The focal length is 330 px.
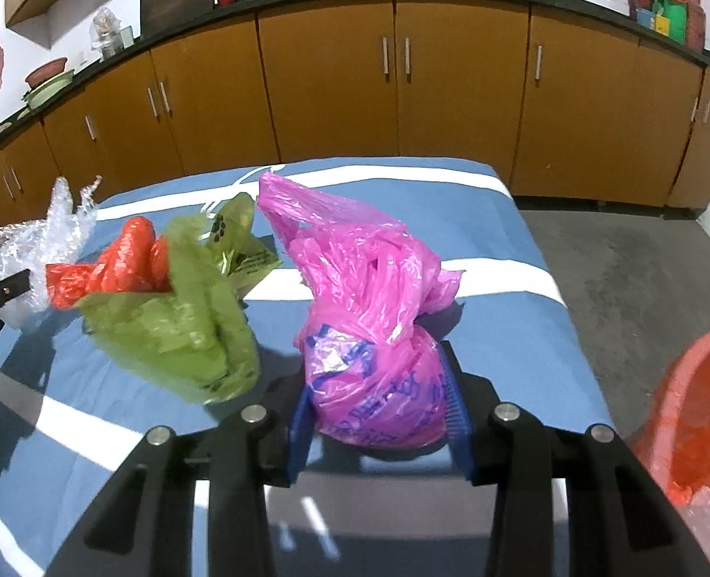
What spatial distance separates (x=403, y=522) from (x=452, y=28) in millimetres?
964

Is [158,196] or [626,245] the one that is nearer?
[158,196]

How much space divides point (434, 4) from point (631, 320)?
1.023m

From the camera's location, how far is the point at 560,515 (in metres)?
0.095

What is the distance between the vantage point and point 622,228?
0.939m

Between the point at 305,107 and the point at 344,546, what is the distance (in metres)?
0.983

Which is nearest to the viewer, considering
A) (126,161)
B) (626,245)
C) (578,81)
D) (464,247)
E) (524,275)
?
(524,275)

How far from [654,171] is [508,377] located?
4.379ft

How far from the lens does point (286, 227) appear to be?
0.147 meters

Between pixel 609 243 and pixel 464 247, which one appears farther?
pixel 609 243

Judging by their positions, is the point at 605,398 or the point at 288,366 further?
the point at 605,398

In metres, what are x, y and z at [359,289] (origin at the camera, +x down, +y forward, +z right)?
(0.000, 0.117, 0.001)

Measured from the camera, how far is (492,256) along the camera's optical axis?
203mm

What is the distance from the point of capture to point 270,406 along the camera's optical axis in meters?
0.083

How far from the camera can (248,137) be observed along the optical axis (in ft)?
3.024

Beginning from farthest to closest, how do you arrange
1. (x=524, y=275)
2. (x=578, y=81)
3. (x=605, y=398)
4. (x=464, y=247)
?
(x=578, y=81) → (x=605, y=398) → (x=464, y=247) → (x=524, y=275)

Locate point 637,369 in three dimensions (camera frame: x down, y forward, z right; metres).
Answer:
(0.221, 0.587, 0.709)

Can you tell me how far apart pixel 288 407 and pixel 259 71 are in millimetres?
975

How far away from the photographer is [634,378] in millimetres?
573

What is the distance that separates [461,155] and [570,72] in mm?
457

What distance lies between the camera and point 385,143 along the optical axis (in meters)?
0.914

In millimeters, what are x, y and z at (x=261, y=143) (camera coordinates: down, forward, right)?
(-453, 937, -304)

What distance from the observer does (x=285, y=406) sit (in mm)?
84
